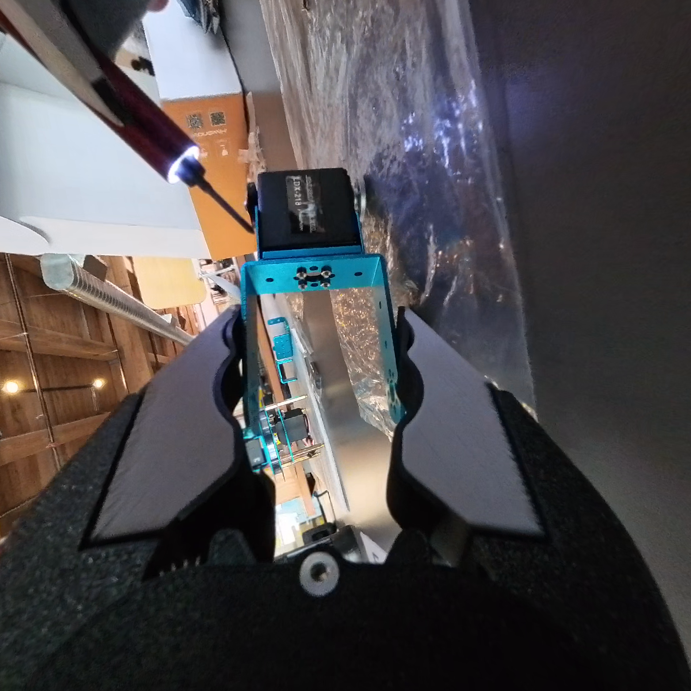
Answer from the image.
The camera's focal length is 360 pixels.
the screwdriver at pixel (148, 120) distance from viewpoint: 13.2 centimetres
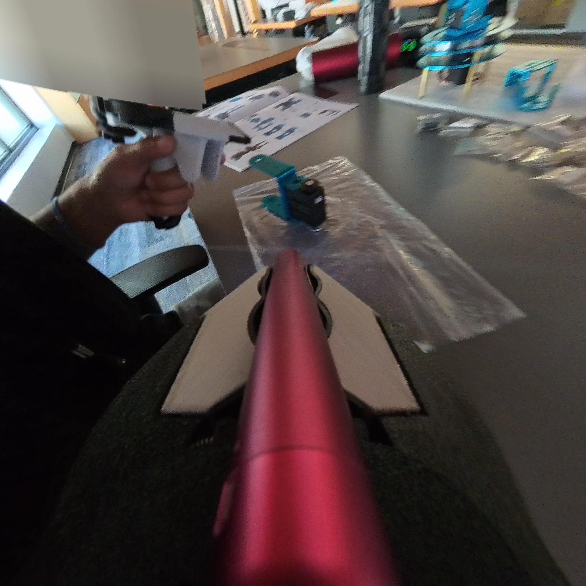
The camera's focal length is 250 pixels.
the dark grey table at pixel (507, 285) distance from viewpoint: 19.2 centimetres
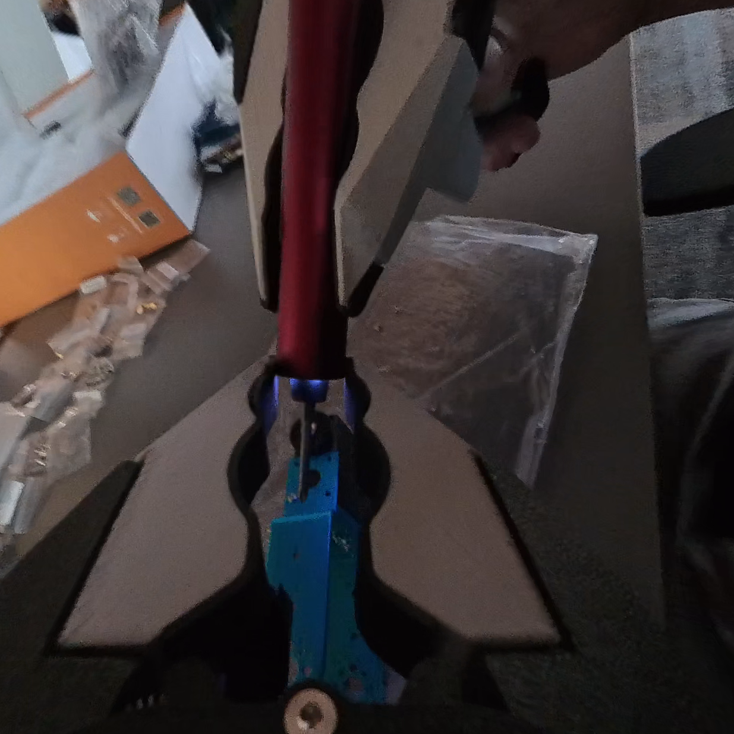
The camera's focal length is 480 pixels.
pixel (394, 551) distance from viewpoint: 7.4 centimetres
